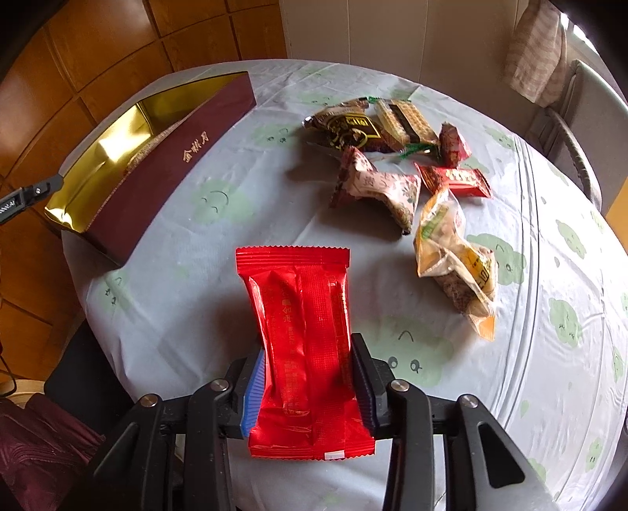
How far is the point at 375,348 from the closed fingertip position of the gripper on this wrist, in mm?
38

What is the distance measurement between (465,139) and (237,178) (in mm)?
263

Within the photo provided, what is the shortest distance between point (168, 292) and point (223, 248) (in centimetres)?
5.3

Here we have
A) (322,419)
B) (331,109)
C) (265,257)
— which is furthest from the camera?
(331,109)

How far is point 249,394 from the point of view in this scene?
0.074 m

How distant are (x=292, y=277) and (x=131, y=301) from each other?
142 mm

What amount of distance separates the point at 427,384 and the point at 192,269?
17.4 centimetres

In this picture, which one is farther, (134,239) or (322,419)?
(134,239)

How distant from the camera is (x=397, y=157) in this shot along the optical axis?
194mm

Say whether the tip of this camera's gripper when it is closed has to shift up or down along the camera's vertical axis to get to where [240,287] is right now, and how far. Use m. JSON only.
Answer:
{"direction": "up", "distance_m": 0.029}

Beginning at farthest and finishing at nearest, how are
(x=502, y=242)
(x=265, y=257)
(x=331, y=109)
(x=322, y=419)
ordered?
(x=331, y=109)
(x=502, y=242)
(x=265, y=257)
(x=322, y=419)

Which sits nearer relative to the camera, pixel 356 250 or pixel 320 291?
pixel 320 291

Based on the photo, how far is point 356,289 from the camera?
14.6 centimetres

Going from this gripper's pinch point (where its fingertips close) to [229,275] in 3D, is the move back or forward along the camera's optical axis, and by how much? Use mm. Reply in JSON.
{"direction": "forward", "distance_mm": 28}

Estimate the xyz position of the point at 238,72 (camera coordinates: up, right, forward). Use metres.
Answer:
(0.265, -0.092, 0.223)

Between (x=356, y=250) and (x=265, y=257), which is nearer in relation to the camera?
(x=265, y=257)

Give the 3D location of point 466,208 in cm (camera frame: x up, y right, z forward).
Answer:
(5.7, 13.5, 17.0)

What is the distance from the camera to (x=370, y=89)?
0.867ft

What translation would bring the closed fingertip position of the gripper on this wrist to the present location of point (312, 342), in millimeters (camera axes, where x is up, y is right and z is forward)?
(7, 0, -25)

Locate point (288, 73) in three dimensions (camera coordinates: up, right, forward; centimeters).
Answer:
(34.6, -3.5, 30.8)

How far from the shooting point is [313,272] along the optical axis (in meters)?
0.114

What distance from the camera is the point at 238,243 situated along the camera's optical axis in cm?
16.7

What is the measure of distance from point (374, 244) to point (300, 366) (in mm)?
96

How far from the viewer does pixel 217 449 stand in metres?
0.049

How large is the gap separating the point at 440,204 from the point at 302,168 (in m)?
0.120

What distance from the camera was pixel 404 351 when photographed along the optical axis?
0.129 metres

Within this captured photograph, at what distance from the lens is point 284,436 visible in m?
0.091
